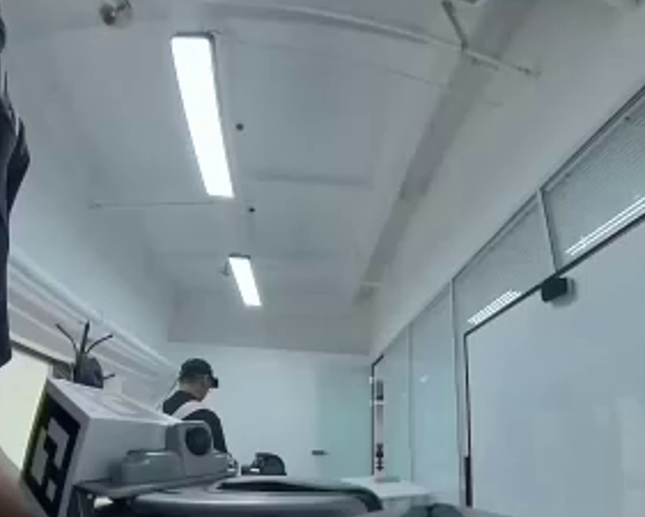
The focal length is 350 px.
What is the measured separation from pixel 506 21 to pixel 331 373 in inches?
179.76

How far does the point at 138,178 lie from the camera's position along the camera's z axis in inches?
139.91

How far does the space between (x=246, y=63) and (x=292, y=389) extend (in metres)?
4.012

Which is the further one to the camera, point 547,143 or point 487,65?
point 487,65

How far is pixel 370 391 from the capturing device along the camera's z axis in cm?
476.9

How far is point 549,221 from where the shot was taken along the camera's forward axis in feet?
4.805

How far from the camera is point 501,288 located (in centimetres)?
185.2

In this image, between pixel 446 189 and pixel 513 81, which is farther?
pixel 446 189

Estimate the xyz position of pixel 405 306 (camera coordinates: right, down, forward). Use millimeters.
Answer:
(869, 503, 3624)

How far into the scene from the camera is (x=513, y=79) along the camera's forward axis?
78.59 inches

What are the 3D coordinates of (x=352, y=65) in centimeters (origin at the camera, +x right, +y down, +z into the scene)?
(15.4, -139.1, 247.2)

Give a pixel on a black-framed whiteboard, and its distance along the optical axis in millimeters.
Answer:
[620,417], 562 millimeters

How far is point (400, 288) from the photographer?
3888 mm

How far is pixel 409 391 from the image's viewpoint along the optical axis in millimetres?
3234

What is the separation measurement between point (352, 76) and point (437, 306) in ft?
6.333

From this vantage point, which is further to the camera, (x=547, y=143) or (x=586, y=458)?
(x=547, y=143)

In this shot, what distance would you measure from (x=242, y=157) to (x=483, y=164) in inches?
84.65

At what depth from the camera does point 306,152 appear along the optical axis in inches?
127.82
